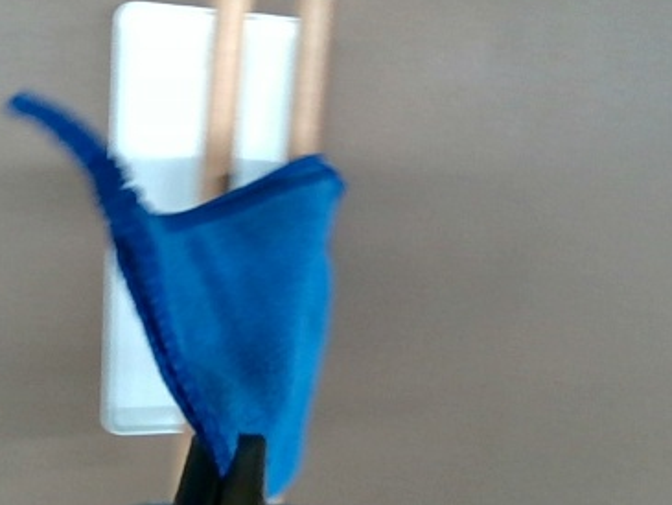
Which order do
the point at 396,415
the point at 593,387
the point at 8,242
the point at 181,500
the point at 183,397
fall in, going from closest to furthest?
the point at 181,500 < the point at 183,397 < the point at 8,242 < the point at 396,415 < the point at 593,387

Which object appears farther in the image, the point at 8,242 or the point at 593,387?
the point at 593,387

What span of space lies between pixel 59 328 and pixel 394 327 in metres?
0.20

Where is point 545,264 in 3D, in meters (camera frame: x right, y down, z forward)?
(0.138, 0.008, 0.489)

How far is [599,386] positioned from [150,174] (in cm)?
34.9

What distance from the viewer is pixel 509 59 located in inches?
17.74

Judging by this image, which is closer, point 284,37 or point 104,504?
point 284,37

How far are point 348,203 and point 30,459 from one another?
0.782ft

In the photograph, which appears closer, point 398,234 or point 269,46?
point 269,46

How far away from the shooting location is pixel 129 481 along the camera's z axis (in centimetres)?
42.0

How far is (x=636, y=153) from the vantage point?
1.629 feet

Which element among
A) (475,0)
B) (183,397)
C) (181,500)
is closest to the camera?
(181,500)

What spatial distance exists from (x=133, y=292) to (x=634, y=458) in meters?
0.50

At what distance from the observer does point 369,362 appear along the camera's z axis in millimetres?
459

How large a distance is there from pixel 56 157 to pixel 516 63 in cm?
28.3

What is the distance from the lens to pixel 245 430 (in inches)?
6.03

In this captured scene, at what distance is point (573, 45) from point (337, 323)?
231 mm

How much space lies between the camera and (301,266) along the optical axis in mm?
234

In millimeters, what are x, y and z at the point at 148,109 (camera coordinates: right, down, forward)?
(-101, -77, 375)

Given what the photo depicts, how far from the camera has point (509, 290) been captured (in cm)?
48.3

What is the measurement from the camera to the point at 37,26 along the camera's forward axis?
0.35 meters

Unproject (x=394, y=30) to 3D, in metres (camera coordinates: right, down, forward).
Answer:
(0.034, -0.131, 0.422)

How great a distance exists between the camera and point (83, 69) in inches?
14.42
